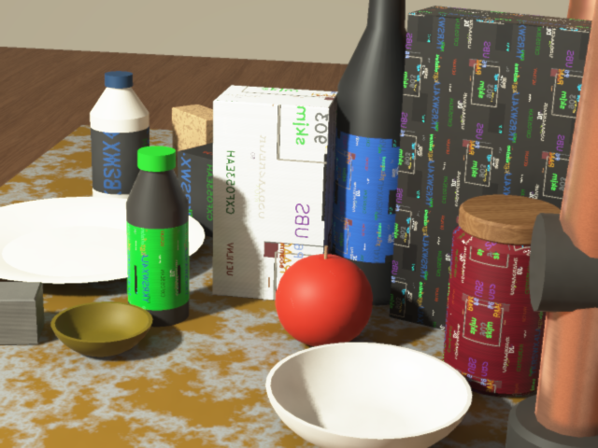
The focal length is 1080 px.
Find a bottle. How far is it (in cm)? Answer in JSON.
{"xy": [117, 136], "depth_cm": 115.3}
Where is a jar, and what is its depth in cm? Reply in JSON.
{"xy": [494, 297], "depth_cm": 76.0}
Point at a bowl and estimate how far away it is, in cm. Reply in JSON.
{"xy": [102, 328], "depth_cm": 86.9}
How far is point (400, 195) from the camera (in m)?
0.882
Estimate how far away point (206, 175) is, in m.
1.079
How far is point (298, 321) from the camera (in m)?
0.829
